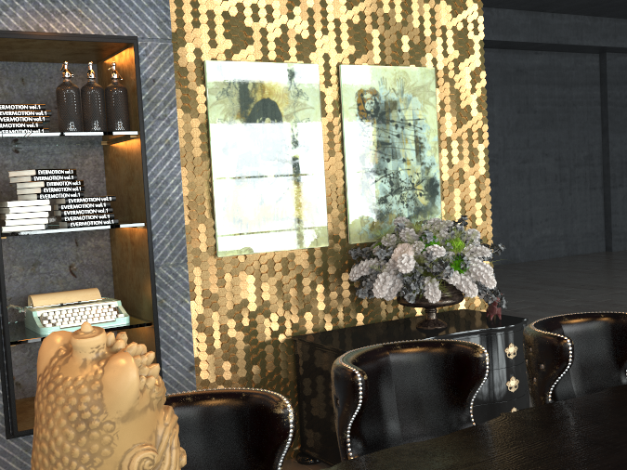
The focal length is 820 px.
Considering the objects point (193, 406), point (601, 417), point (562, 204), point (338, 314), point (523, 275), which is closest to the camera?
point (193, 406)

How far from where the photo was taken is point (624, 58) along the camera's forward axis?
15845 mm

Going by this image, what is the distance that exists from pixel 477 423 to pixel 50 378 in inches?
157

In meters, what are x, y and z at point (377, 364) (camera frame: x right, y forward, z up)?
(0.19, 2.45, -0.39)

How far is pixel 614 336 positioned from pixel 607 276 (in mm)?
9999

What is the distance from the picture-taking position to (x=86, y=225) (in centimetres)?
400

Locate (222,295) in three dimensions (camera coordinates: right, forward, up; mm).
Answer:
(-507, 4605, -340)

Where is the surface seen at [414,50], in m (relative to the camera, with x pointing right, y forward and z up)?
(0.64, 5.22, 1.17)

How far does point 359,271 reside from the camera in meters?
4.64

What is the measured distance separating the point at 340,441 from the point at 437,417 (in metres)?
0.35

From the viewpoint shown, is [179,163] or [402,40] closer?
[179,163]

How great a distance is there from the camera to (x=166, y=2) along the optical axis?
4.13 m

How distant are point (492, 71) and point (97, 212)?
11535mm

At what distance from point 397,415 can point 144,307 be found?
2.04m

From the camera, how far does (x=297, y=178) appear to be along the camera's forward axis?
4.79m

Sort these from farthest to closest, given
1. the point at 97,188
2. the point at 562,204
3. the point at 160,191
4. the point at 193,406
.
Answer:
the point at 562,204 → the point at 97,188 → the point at 160,191 → the point at 193,406

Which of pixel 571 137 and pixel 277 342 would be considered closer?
pixel 277 342

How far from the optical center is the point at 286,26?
4767 mm

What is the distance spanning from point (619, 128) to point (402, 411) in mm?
14717

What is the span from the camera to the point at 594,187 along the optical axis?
15768mm

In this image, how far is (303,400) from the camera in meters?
4.74

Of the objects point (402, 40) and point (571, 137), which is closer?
point (402, 40)

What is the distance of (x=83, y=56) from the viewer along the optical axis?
4.28 meters
